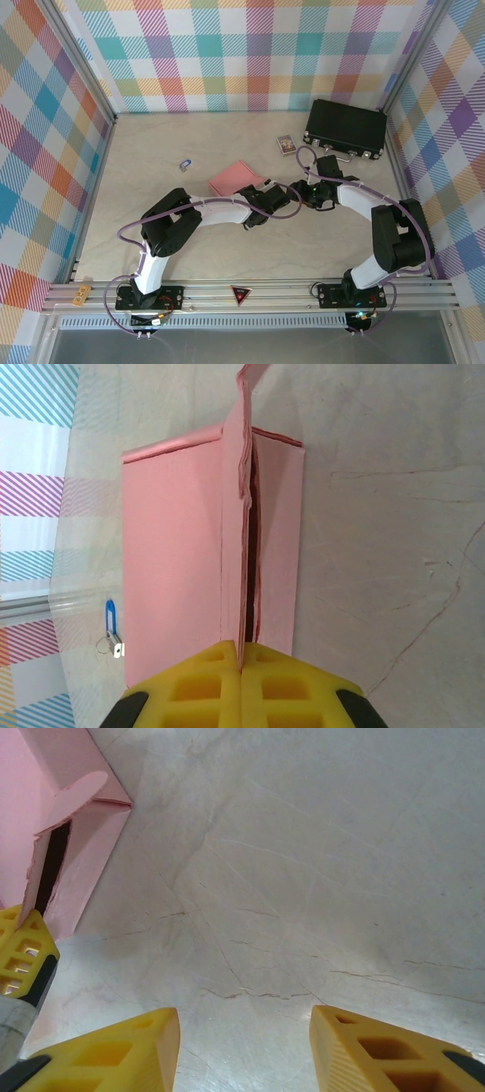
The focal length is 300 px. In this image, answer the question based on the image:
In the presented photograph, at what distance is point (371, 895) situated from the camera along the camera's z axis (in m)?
0.108

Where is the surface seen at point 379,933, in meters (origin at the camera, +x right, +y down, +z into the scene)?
(0.051, 0.008, 0.108)

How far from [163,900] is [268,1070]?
0.111m

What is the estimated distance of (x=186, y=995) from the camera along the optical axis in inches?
7.21

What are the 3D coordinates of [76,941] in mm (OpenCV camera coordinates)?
(-145, 28, 264)

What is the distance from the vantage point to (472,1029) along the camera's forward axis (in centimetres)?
9.6

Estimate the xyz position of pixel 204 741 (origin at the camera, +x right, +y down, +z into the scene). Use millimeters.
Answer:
(-17, -80, 141)

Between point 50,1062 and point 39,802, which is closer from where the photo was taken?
point 50,1062

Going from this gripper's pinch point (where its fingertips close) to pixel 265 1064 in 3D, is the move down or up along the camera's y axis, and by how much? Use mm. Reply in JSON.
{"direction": "down", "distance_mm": 45}

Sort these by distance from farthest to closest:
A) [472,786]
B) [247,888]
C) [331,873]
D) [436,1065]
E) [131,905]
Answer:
[131,905], [247,888], [331,873], [472,786], [436,1065]

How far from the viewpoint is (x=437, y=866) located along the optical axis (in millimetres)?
94

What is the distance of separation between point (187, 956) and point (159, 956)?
26 millimetres

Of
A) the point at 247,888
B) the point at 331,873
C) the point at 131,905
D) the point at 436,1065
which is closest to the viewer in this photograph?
the point at 436,1065

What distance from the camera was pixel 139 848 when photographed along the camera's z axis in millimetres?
185

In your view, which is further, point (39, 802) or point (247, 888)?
point (39, 802)

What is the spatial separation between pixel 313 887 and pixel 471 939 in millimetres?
54

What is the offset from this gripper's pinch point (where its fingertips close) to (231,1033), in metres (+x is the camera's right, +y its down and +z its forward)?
(-0.006, 0.033, 0.072)

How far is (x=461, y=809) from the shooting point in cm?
8.8

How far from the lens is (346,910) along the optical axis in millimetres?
114

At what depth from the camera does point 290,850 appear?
12.4 centimetres

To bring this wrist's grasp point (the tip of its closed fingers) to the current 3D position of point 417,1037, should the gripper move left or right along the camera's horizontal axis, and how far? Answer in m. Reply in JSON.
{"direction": "right", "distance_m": 0.040}

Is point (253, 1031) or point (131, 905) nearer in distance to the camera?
point (253, 1031)

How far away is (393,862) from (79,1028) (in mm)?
318

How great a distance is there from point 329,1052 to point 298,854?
2.98 inches

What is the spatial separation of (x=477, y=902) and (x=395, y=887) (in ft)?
0.076

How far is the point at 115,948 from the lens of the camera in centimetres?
22.4

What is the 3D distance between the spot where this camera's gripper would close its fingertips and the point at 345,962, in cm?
5.0
